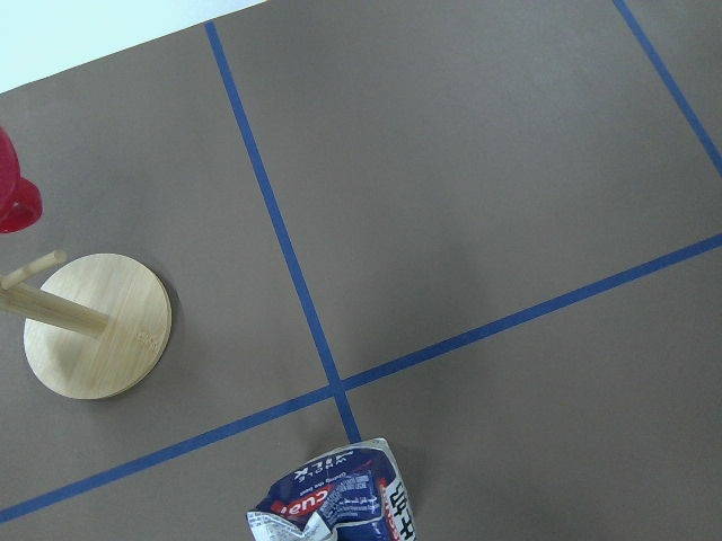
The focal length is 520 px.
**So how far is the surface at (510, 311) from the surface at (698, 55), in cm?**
31.9 cm

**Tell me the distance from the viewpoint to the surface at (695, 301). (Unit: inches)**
17.5 in

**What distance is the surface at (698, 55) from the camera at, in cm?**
50.4 cm

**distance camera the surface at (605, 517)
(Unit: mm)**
406 mm

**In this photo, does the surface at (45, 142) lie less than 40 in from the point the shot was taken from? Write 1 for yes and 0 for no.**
1

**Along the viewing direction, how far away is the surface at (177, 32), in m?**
0.538 m

